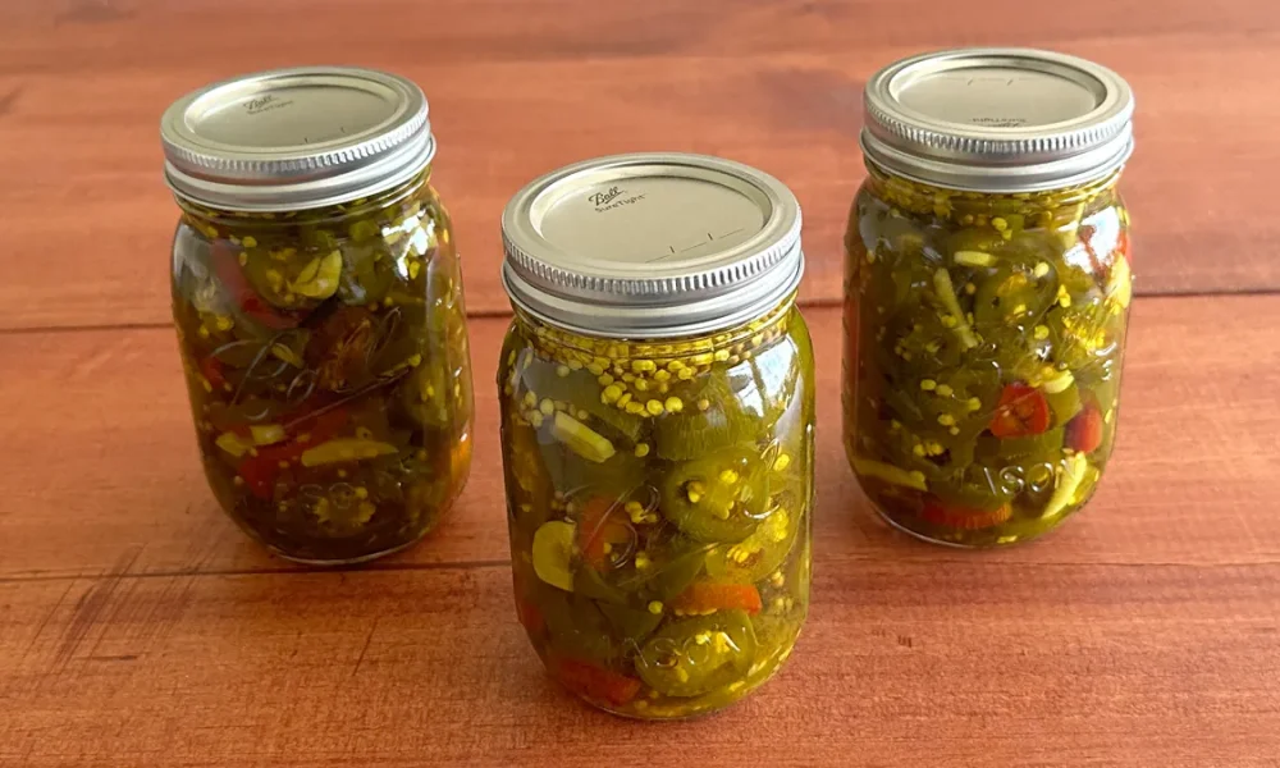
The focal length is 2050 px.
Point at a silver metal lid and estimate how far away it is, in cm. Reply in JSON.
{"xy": [650, 246], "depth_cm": 50.8}
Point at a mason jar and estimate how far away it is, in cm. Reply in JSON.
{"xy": [656, 428], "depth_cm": 50.4}
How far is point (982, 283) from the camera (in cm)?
56.0
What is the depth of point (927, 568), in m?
0.607
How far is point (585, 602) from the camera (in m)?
0.530
